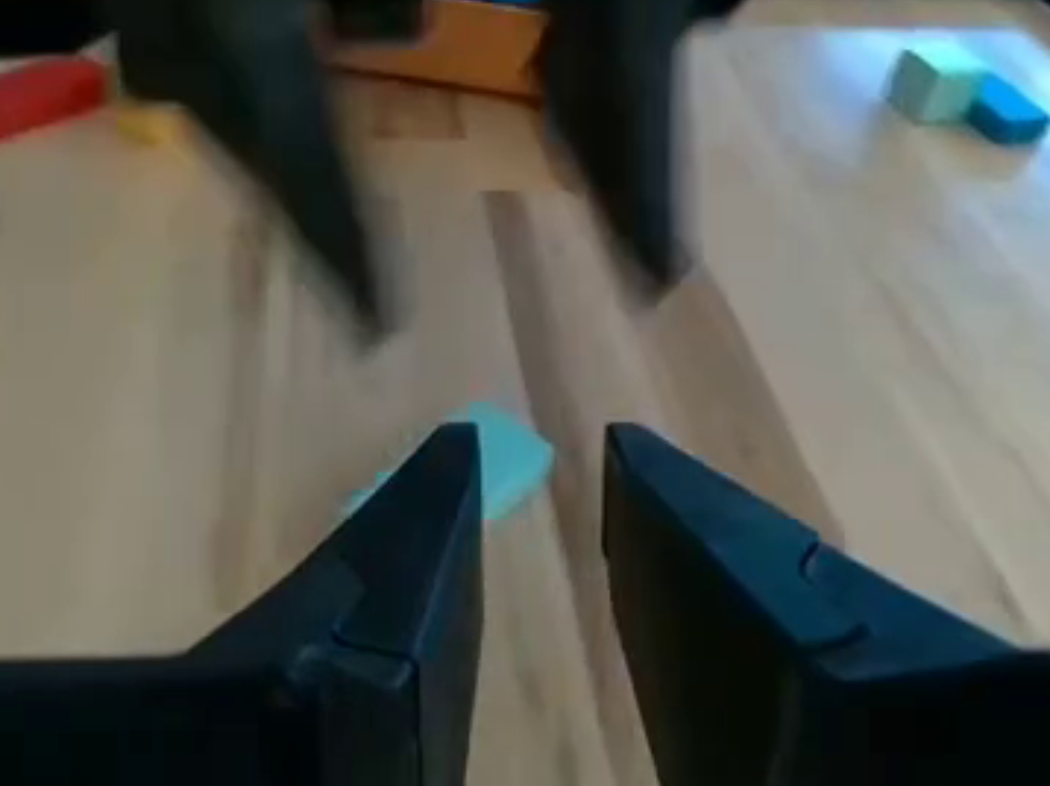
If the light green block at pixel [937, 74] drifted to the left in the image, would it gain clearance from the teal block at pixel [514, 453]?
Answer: no
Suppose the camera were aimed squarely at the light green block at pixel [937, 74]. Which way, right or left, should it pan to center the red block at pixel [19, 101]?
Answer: left
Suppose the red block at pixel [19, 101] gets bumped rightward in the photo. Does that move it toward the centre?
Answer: yes
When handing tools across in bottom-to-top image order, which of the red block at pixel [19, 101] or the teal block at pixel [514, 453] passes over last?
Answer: the red block
